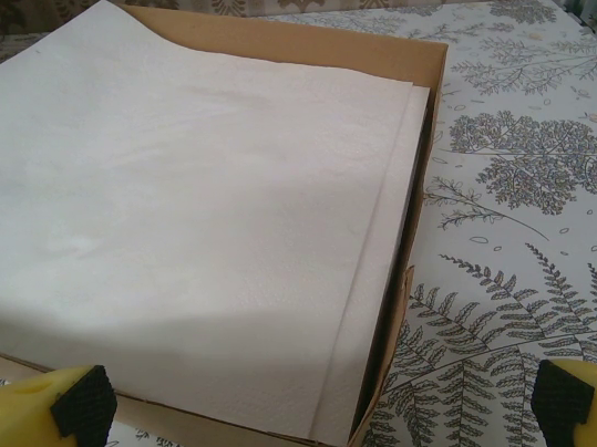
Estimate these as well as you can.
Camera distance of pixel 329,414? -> Roughly 126 mm from the viewpoint.
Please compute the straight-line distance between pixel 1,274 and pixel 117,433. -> That's roughly 73 mm.
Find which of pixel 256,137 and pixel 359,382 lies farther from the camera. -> Pixel 256,137 is deeper.
